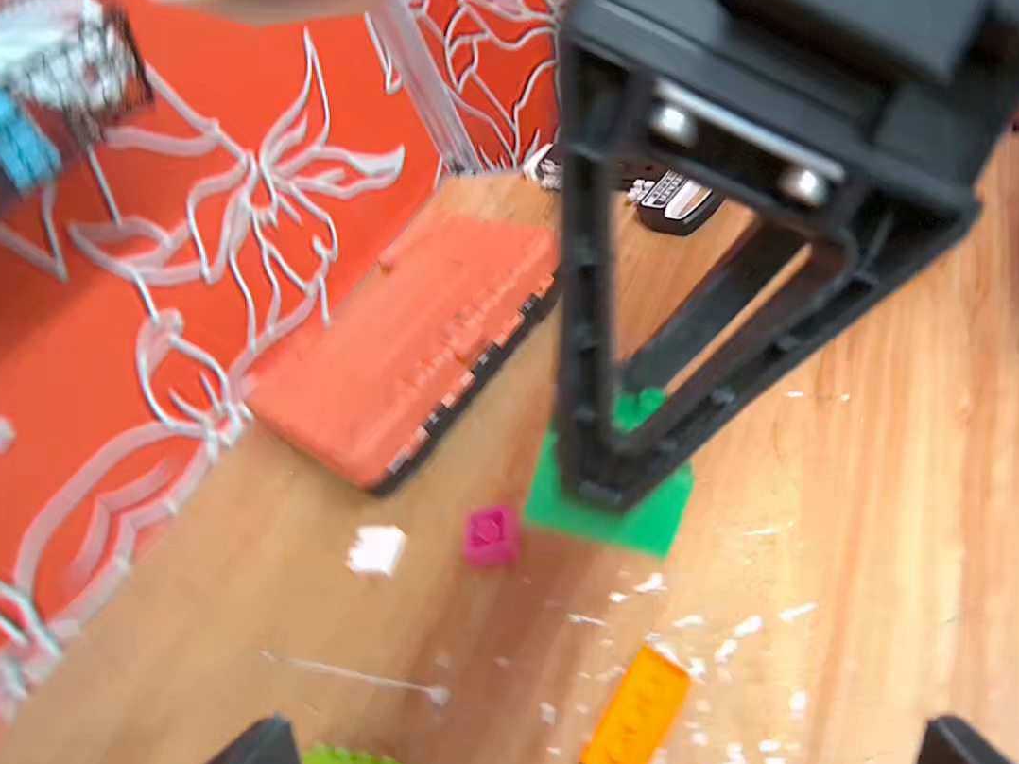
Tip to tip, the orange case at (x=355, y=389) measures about 262 millimetres.
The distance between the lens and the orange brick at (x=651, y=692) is 347 millimetres.
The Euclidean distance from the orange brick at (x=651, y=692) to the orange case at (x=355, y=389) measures 323 millimetres.
